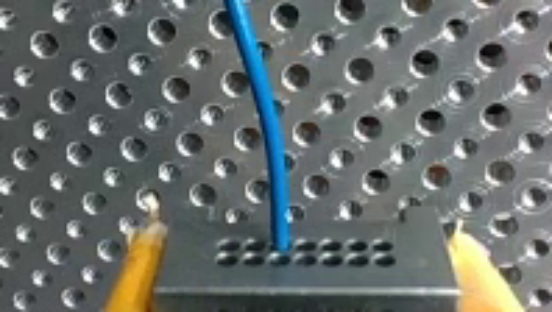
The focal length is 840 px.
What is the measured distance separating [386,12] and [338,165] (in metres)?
0.055

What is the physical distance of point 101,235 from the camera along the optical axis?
1.000 feet

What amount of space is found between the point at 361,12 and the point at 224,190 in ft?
0.257

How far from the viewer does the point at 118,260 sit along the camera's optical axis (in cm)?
30.9

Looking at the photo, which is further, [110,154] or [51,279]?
[51,279]

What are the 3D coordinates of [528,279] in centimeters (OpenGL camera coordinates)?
(8.6, -4.2, -28.6)

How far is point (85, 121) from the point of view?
0.930ft

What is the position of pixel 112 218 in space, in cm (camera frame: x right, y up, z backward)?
(-5.8, -2.2, -30.1)

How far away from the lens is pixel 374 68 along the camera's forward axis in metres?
0.258

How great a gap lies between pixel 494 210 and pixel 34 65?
0.158 metres

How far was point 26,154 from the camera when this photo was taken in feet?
0.974

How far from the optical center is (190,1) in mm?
260

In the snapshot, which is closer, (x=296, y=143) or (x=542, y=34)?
(x=542, y=34)

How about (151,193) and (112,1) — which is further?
(151,193)

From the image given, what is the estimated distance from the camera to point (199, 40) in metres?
0.263

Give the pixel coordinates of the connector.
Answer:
[308, 266]

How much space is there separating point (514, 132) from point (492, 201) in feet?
0.086

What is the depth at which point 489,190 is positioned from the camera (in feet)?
0.891
